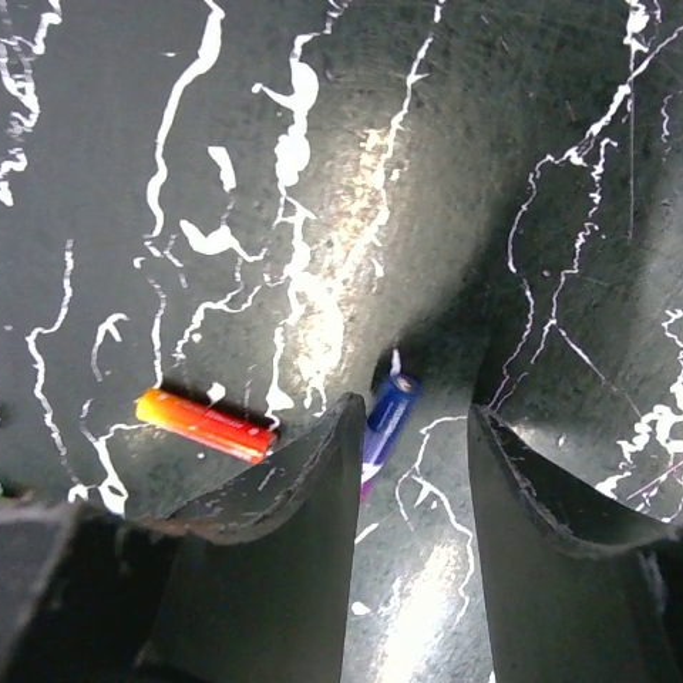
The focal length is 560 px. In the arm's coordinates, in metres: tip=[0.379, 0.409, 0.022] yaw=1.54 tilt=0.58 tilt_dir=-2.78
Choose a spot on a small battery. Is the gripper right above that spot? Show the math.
Small battery: at (204, 426)
Where the gripper would land: (417, 407)
Error right in the picture ≈ -0.065 m
Error up in the picture ≈ -0.010 m
Picture right, in the arm's axes = (cos(yaw), sin(yaw)) = (cos(1.54), sin(1.54)) = (0.031, 1.000)
Picture up, in the arm's axes = (-sin(yaw), cos(yaw)) = (-1.000, 0.031)
Move = error right · picture right + error up · picture up = -0.065 · (0.031, 1.000) + (-0.010) · (-1.000, 0.031) = (0.008, -0.065) m
New position = tip + move = (0.379, 0.409) + (0.008, -0.065) = (0.387, 0.344) m
Length of the move = √(0.008² + (-0.065)²) = 0.065 m
Lined up (within 0.02 m)? 0.065 ≥ 0.02, so no
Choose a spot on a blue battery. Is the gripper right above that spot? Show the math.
Blue battery: at (397, 397)
Where the gripper would land: (417, 407)
Error right in the picture ≈ -0.005 m
Error up in the picture ≈ 0.004 m
Picture right, in the arm's axes = (cos(yaw), sin(yaw)) = (cos(1.54), sin(1.54)) = (0.031, 1.000)
Picture up, in the arm's axes = (-sin(yaw), cos(yaw)) = (-1.000, 0.031)
Move = error right · picture right + error up · picture up = -0.005 · (0.031, 1.000) + 0.004 · (-1.000, 0.031) = (-0.004, -0.005) m
New position = tip + move = (0.379, 0.409) + (-0.004, -0.005) = (0.375, 0.404) m
Length of the move = √((-0.004)² + (-0.005)²) = 0.006 m
Lined up (within 0.02 m)? 0.006 < 0.02, so yes
